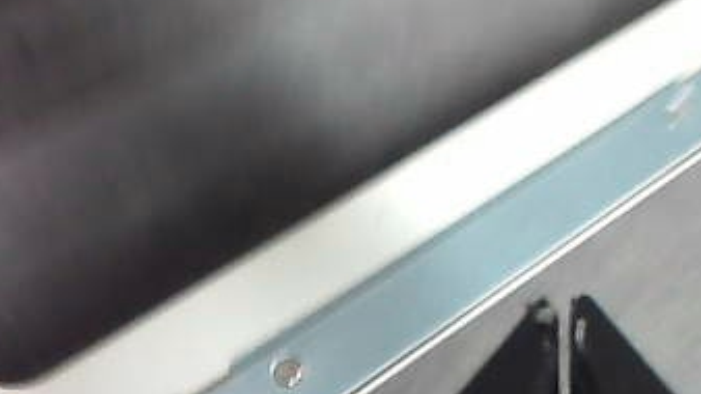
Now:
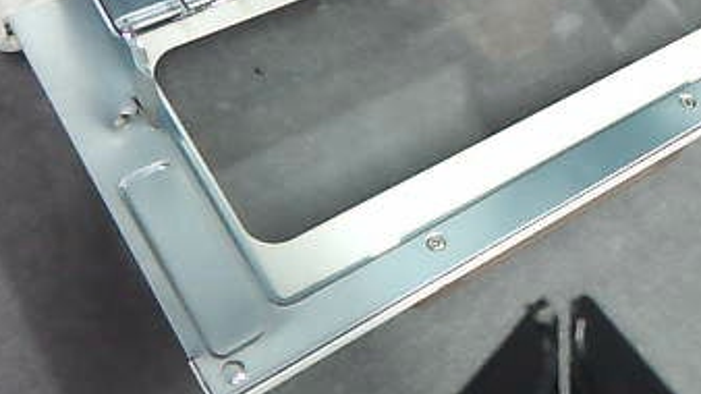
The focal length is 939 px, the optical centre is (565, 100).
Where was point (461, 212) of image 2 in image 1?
[333, 313]
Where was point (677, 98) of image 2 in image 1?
[664, 110]
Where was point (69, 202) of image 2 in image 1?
out of view
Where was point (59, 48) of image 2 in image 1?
out of view
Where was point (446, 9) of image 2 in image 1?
out of view
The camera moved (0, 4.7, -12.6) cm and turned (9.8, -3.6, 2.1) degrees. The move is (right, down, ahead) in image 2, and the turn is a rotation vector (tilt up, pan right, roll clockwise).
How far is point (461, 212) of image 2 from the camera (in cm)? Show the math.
Same point in image 1: (333, 313)
Lens distortion: small
Corrected for the turn = (333, 313) rotated by (-9.8, 3.6, -2.1) degrees = (395, 494)
Disparity in y = 494 - 212 = 282 px
Pixels from centre = 494 - 100 = 394 px
Depth = (focal length × move down - pixels from centre × move ahead) / disparity = (939 × 4.7 - 394 × (-12.6)) / 282 = (4413.3 - (-4964.4)) / 282 = 9377.7 / 282 = 33.3 cm
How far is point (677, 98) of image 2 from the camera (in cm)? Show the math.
Same point in image 1: (664, 110)
Lens distortion: small
Corrected for the turn = (664, 110) rotated by (-9.8, 3.6, -2.1) degrees = (730, 268)
Disparity in y = 268 - 98 = 170 px
Pixels from centre = 268 - 100 = 168 px
Depth = (focal length × move down - pixels from centre × move ahead) / disparity = (939 × 4.7 - 168 × (-12.6)) / 170 = (4413.3 - (-2116.8)) / 170 = 6530.1 / 170 = 38.4 cm
